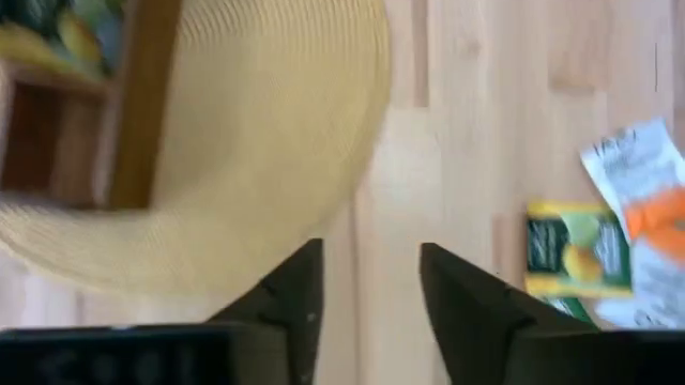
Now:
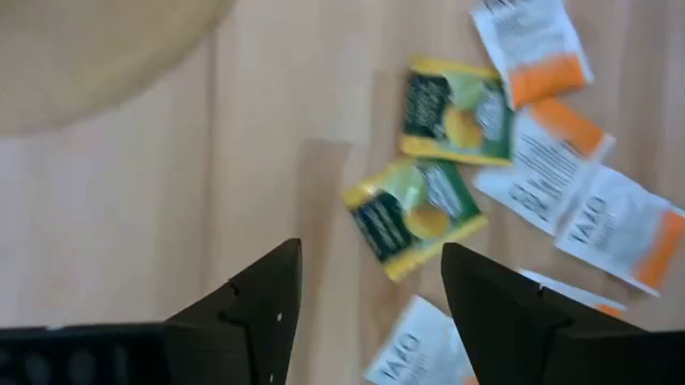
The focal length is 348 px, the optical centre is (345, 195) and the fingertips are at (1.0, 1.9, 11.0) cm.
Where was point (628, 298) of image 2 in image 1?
out of view
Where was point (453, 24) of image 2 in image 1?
[562, 167]
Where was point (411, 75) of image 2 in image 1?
[528, 217]
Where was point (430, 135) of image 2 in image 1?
[551, 271]
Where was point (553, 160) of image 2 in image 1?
[677, 285]
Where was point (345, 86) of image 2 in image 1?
[468, 232]
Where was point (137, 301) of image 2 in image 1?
out of view
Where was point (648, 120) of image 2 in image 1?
out of view
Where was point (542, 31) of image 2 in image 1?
[652, 166]
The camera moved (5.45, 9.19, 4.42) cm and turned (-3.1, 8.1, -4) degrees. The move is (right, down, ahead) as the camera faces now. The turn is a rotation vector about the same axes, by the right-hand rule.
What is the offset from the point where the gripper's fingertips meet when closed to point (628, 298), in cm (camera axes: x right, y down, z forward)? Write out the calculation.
In image 1: out of view, so can't triangulate
Depth by eye: about 25.0 cm
Right of the camera: about 20.7 cm
Down from the camera: about 7.5 cm
From the fingertips = (right, down, depth) - fingertips = (20.7, 7.5, 25.0) - (1.0, 1.9, 11.0) = (19.7, 5.6, 14.0) cm
Between the fingers? no
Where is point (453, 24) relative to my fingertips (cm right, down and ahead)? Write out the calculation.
In image 1: (562, 167)
Lens distortion: small
Corrected for the turn = (562, 167) rotated by (3.1, -8.1, 4) degrees = (502, 163)
Disparity in y = 163 - 24 = 139 px
Pixels from centre = 163 - 195 = -32 px
Depth = (focal length * move down - pixels from centre * move ahead) / disparity = (348 * 9.19 - (-32) * 4.42) / 139 = (3198.12 - (-141.44)) / 139 = 3339.56 / 139 = 24.0 cm
Right of the camera: about 7.5 cm
Down from the camera: about -12.0 cm
From the fingertips = (right, down, depth) - fingertips = (7.5, -12.0, 24.0) - (1.0, 1.9, 11.0) = (6.5, -13.9, 13.0) cm
Between the fingers? no
